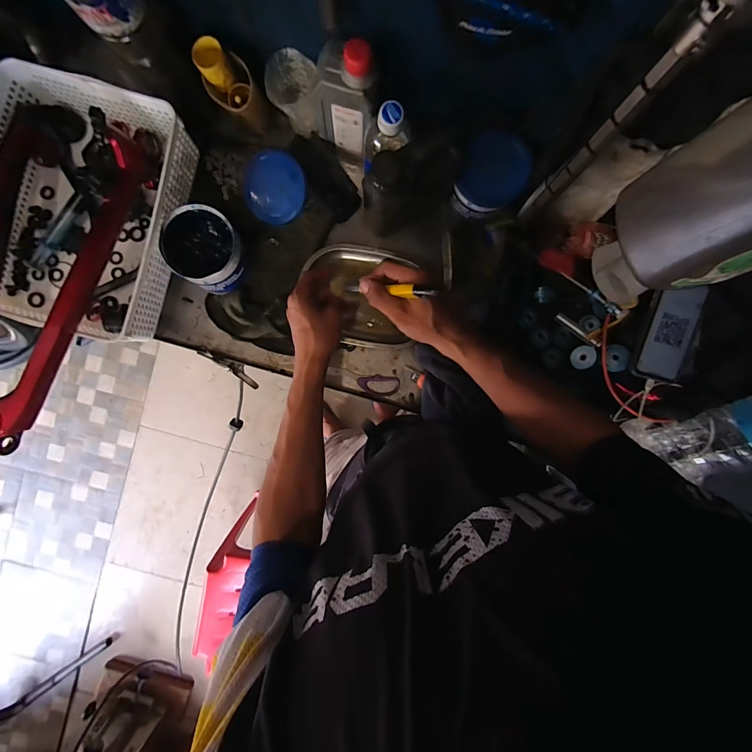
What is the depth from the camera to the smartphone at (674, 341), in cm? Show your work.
Edges: (685, 288), (660, 381)
Actual size across the line of sight ≈ 13.8 cm
Apparent size = √((685 - 660)² + (381 - 288)²) = 96 px
Focal length ≈ 350 px
Distance from the camera = focal length × actual size / apparent size = 350 × 13.8 / 96 = 50.3 cm
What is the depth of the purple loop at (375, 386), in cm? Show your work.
Edges: (356, 382), (400, 387)
Actual size across the line of sight ≈ 7.3 cm
Apparent size = √((400 - 356)² + (387 - 382)²) = 44 px
Distance from the camera = focal length × actual size / apparent size = 350 × 7.3 / 44 = 58.1 cm
